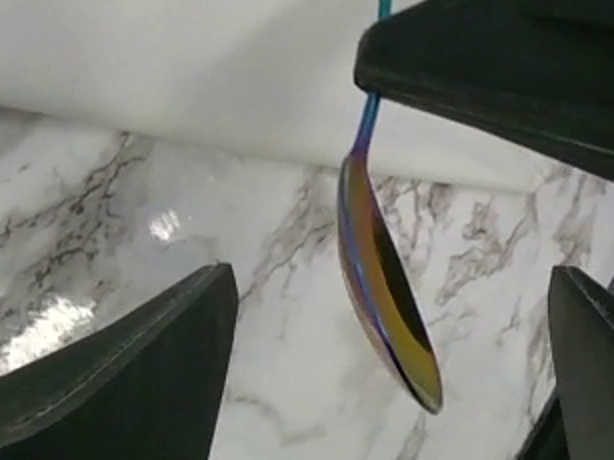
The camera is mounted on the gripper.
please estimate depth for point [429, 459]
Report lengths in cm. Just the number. 40.2
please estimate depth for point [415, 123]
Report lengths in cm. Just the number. 39.4
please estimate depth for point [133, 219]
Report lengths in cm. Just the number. 30.2
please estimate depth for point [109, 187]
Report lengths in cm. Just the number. 29.7
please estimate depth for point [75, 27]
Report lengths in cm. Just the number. 28.7
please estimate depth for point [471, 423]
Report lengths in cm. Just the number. 42.3
